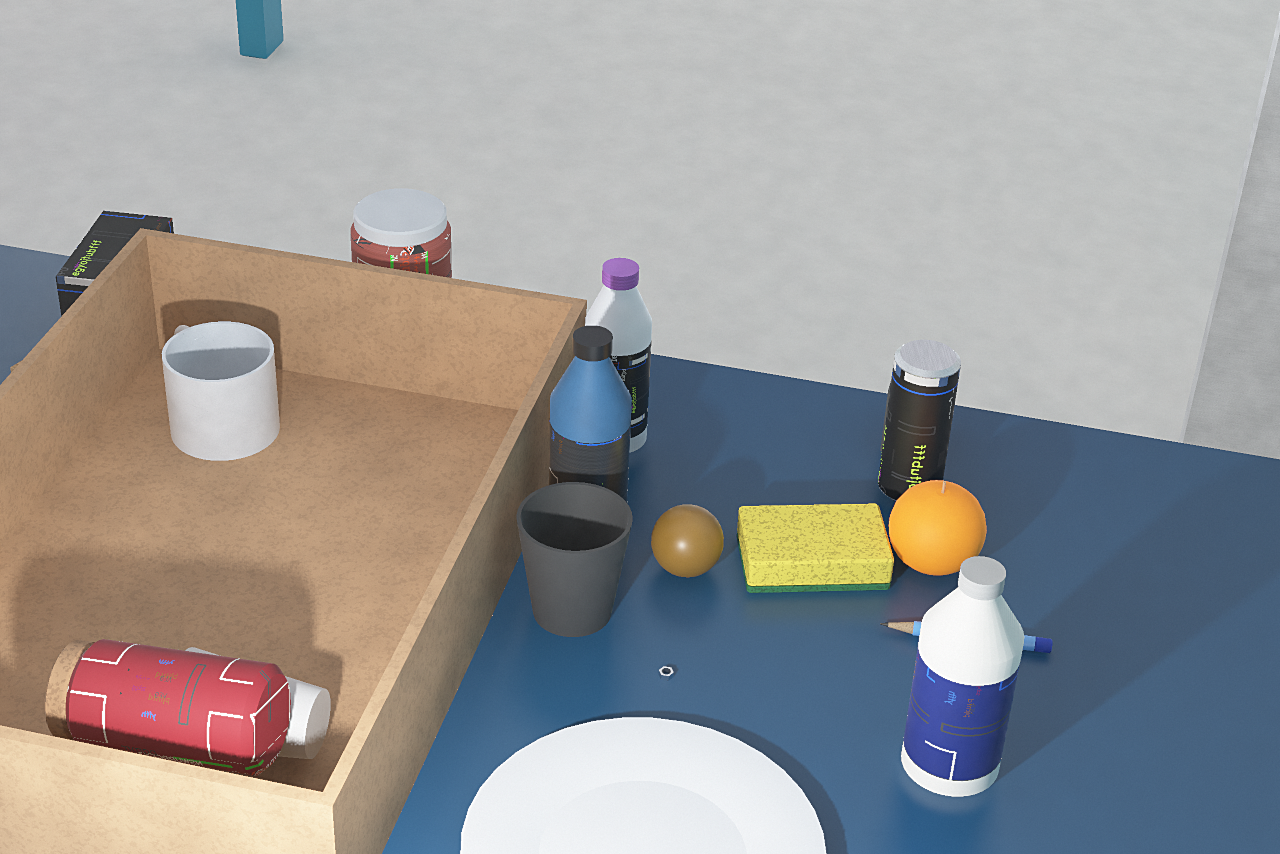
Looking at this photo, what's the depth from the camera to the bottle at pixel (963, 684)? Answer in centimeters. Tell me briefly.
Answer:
Its depth is about 136 cm.
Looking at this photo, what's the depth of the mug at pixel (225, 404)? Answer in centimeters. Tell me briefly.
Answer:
Its depth is about 167 cm.
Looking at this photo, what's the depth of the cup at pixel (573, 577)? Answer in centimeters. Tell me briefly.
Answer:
Its depth is about 149 cm.
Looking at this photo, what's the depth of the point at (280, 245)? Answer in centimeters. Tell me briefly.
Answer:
Its depth is about 320 cm.
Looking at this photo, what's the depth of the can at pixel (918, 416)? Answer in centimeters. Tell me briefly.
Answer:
Its depth is about 163 cm.
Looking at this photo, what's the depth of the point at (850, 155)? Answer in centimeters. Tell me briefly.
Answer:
Its depth is about 352 cm.
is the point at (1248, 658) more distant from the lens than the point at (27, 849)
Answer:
yes
